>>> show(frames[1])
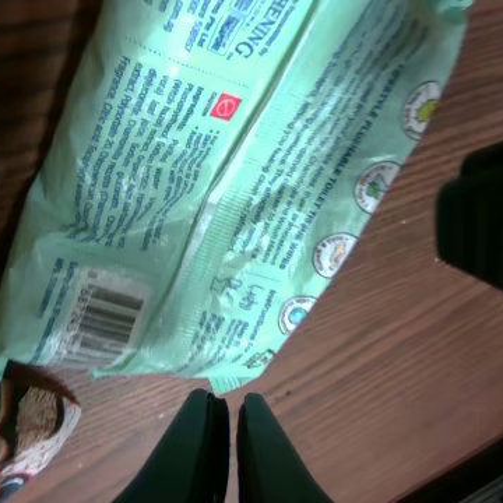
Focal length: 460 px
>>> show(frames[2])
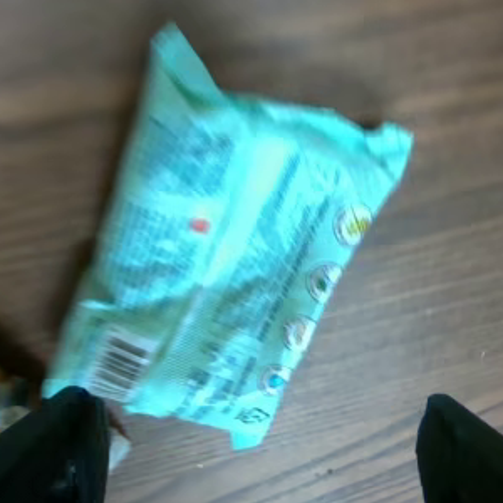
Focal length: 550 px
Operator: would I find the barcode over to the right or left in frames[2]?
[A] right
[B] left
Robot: [B]
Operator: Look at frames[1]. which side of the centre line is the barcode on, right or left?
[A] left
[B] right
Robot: [A]
